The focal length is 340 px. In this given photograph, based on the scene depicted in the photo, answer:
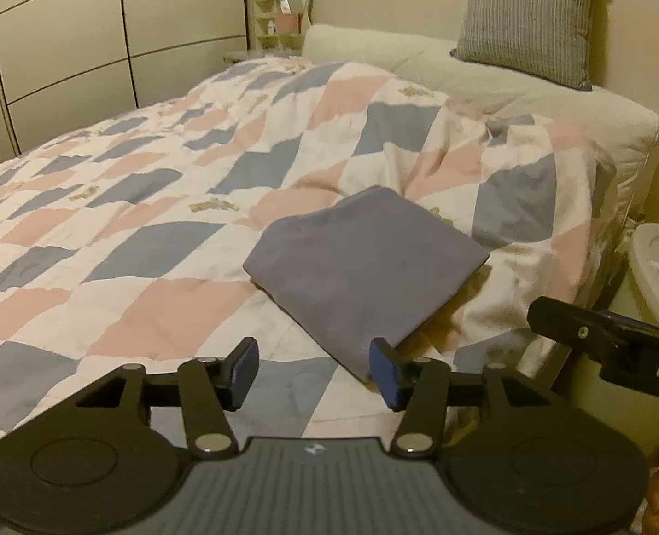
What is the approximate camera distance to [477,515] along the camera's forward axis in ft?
0.133

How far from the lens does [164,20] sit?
5.198 ft

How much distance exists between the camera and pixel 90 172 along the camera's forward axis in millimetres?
695

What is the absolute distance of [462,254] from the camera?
369 mm

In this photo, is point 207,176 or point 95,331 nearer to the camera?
point 95,331

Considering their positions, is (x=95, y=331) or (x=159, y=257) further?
(x=159, y=257)

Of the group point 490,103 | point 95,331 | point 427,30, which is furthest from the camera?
point 427,30

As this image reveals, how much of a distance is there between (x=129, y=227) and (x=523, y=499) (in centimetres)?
58.5

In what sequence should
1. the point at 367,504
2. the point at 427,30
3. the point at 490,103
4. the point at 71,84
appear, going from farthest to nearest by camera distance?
the point at 71,84 > the point at 427,30 > the point at 490,103 > the point at 367,504

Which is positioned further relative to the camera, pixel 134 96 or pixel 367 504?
pixel 134 96

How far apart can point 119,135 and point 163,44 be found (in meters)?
1.348

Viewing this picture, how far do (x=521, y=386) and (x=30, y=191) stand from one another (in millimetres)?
1051

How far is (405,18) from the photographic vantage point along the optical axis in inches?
41.41

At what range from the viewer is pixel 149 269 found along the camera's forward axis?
1.322 ft

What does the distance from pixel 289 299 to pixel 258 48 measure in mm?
2293

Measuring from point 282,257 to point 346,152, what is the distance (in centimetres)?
28.0

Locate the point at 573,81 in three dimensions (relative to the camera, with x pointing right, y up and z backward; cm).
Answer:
(60.7, 45.4, -59.5)

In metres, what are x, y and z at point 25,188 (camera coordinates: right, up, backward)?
(-0.845, 0.217, -0.661)

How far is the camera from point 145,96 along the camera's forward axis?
1.823 meters

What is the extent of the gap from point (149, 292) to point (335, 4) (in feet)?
5.350

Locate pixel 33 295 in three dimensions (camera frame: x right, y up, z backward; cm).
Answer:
(-44.3, -4.4, -37.5)

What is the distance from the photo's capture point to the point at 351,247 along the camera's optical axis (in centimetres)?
38.2

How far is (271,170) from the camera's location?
0.618m
